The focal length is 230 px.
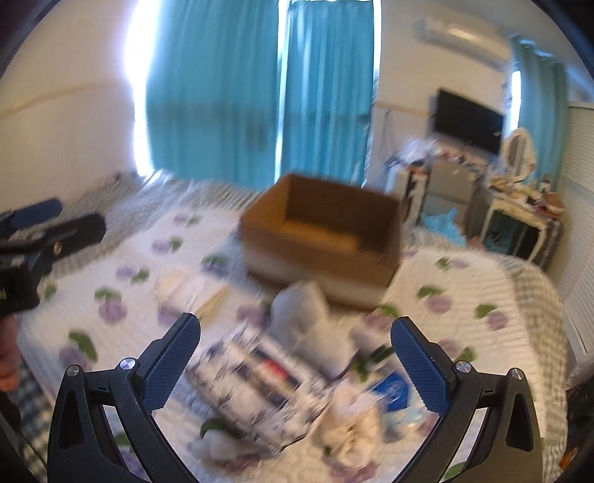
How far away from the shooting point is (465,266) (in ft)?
1.145

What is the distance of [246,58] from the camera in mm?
1258

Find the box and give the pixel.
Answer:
(323, 238)

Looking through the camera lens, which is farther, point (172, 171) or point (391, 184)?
point (391, 184)

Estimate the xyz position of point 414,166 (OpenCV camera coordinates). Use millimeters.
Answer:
(874, -613, 1452)

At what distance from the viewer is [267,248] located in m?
0.291

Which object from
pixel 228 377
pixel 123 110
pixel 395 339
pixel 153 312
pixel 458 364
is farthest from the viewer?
pixel 123 110

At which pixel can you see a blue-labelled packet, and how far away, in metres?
(390,390), 0.192 metres

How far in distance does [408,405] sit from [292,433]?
12.6 centimetres

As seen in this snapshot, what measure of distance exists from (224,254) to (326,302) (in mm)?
196

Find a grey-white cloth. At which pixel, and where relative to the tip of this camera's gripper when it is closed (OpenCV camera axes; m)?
(308, 320), offset (0.012, 0.042, 0.115)

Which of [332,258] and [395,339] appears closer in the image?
[395,339]

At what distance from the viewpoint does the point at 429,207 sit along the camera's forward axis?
1517 mm

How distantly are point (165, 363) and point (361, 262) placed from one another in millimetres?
228

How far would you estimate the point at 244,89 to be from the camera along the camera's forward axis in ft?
4.582

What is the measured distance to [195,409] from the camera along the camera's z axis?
16.4 cm

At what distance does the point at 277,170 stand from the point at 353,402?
2.333m

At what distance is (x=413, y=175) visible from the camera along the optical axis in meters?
1.444

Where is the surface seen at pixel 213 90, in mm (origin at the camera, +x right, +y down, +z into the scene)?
(-532, -1016, 1131)

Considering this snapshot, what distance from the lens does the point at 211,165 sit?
1.394 meters
